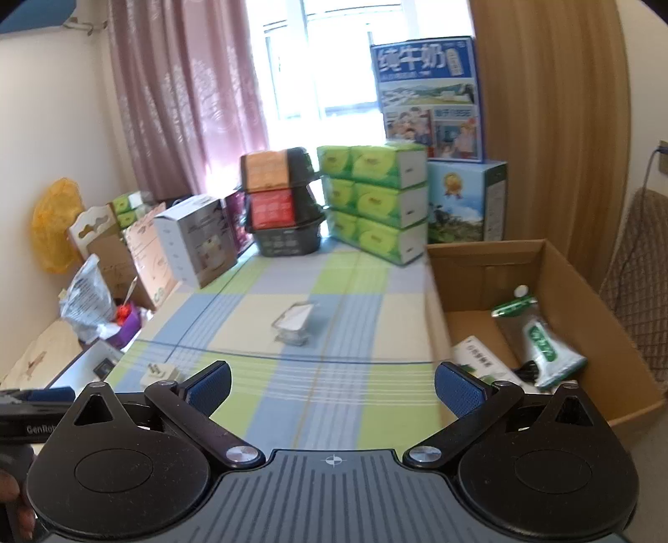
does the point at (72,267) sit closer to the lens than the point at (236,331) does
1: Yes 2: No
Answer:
2
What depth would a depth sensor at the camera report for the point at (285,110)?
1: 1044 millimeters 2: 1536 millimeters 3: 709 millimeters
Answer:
2
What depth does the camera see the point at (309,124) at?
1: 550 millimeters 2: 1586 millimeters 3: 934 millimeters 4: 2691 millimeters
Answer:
2
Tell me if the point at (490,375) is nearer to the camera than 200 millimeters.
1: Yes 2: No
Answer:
2
